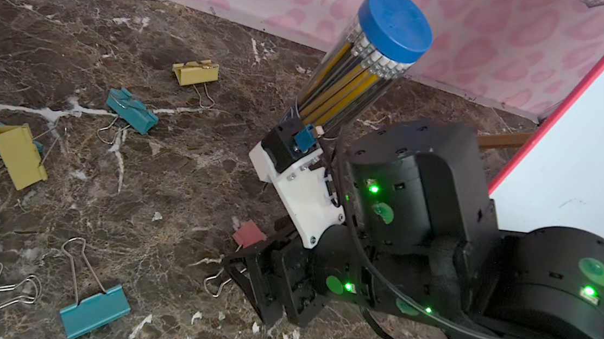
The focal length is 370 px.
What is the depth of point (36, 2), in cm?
41.1
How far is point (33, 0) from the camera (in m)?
0.411
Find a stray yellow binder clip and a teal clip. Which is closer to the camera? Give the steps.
Stray yellow binder clip: at (196, 71), depth ≈ 44.1 cm
Teal clip: at (124, 104), depth ≈ 38.7 cm
Compare the depths: 38.7 < 44.1
Answer: teal clip
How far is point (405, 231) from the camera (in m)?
0.185
